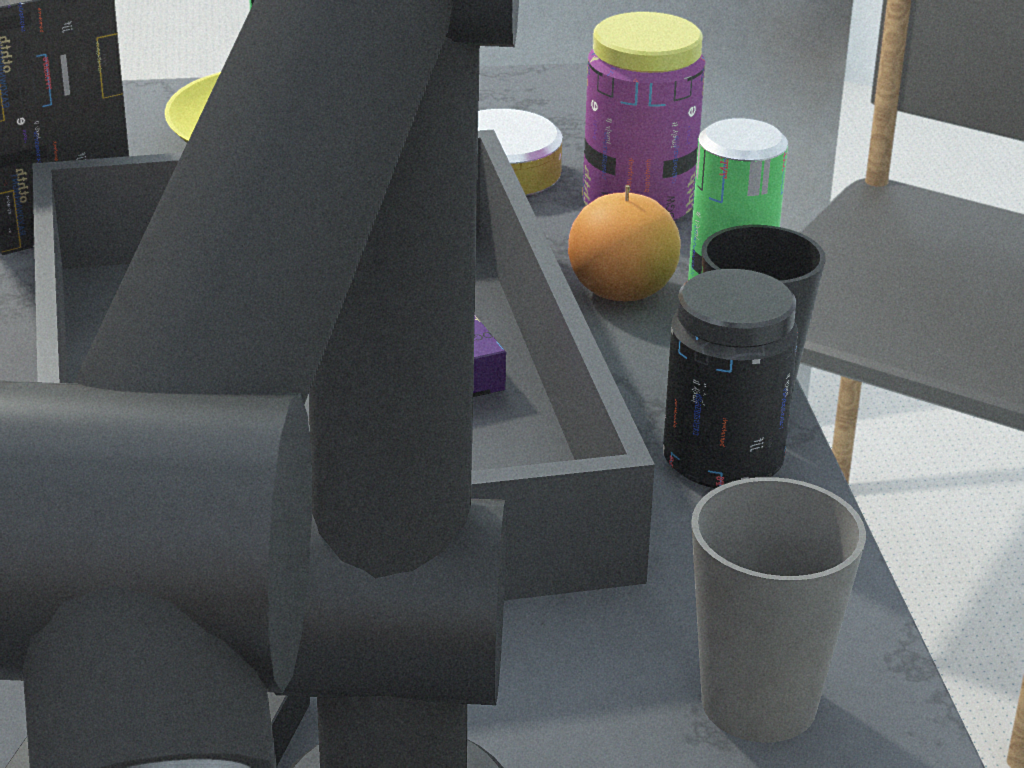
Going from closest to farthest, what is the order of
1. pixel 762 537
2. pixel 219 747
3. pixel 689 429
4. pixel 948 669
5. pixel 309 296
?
pixel 219 747
pixel 309 296
pixel 762 537
pixel 689 429
pixel 948 669

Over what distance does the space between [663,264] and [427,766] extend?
0.522m

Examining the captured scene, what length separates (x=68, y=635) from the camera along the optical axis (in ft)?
1.641

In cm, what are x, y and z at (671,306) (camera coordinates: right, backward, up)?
(10.2, -128.0, 5.0)

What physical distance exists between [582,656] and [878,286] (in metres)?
1.293

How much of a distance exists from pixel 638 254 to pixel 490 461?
0.641 feet

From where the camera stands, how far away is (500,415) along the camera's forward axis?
45.78 inches

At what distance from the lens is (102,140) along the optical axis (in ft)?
4.339

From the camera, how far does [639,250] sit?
1243mm

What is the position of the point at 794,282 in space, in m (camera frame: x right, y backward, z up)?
(0.158, -1.117, 0.057)

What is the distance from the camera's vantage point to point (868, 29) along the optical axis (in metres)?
3.750

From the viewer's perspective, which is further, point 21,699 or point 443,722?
point 21,699

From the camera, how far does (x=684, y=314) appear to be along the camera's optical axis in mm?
1068

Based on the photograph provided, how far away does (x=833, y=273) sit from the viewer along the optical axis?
222.3 cm

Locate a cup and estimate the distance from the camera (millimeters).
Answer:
[766, 615], 883 millimeters

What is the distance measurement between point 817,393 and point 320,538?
2.174 meters

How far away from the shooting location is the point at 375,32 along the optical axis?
0.619 m

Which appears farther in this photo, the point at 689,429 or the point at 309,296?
the point at 689,429
